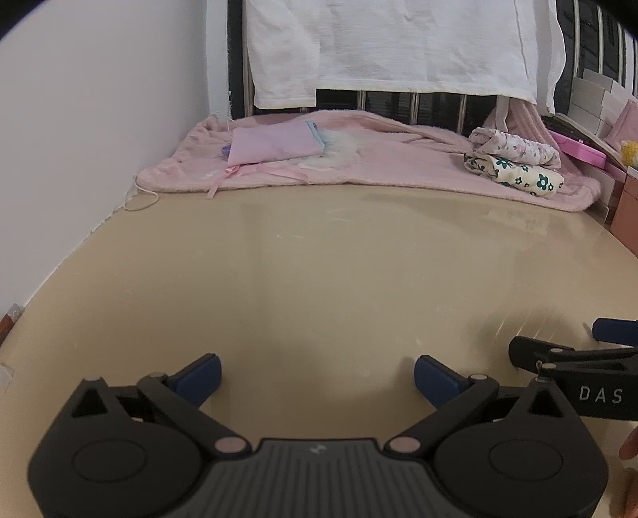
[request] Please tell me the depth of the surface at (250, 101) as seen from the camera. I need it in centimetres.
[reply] 57 cm
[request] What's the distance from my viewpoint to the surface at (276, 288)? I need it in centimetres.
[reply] 21 cm
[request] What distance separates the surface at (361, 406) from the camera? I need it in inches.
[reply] 5 in
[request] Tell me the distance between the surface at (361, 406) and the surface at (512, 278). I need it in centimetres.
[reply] 19 cm
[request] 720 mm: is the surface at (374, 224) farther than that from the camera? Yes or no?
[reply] no
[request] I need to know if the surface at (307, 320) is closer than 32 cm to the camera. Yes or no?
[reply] yes
